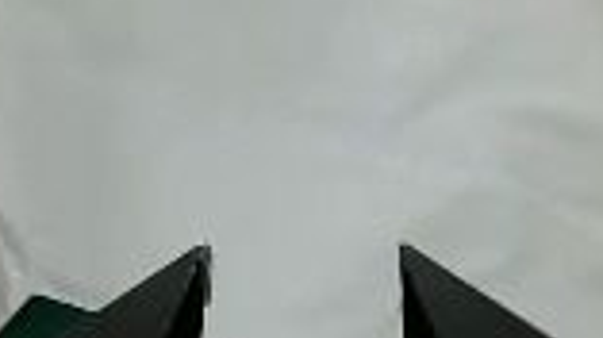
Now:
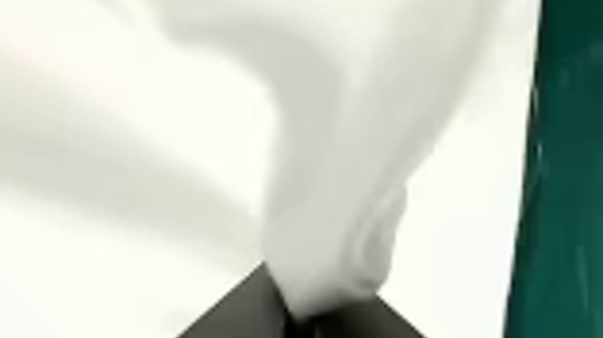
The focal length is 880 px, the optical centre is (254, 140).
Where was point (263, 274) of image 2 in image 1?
on the gripper
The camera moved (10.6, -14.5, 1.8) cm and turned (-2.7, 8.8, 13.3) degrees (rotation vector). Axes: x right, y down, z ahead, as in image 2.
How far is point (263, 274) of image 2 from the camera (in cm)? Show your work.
Match in image 1: it moves with the camera, so can't triangulate
Estimated depth ≈ 15.0 cm
